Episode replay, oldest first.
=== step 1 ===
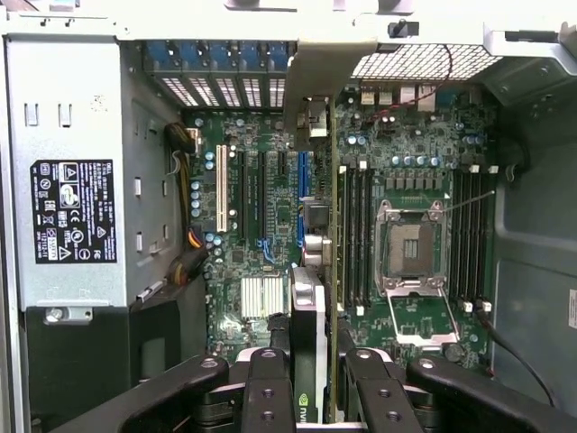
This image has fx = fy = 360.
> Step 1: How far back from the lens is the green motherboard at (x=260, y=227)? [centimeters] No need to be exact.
roughly 37 centimeters
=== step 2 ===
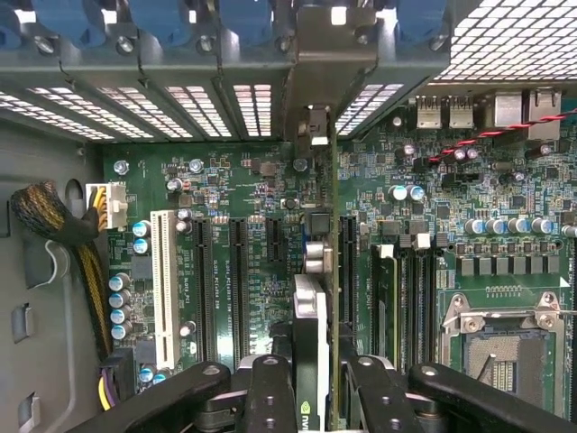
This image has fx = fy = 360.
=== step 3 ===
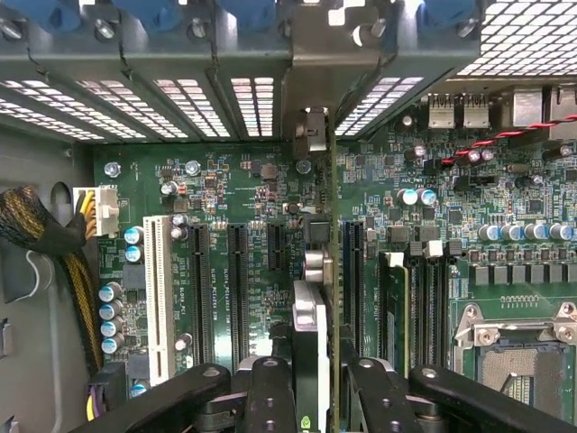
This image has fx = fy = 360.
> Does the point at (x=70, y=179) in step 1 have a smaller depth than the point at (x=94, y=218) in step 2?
no
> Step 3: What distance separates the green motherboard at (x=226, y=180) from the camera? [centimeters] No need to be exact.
roughly 19 centimeters
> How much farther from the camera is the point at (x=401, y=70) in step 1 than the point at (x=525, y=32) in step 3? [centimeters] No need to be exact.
19 centimeters
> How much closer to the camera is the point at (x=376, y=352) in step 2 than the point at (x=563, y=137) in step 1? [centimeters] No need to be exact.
8 centimeters
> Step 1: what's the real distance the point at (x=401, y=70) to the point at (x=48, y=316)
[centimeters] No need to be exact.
roughly 33 centimeters
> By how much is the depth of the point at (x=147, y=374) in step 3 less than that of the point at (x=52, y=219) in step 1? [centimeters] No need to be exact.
3 centimeters
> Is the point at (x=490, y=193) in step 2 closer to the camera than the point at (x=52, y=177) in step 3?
no
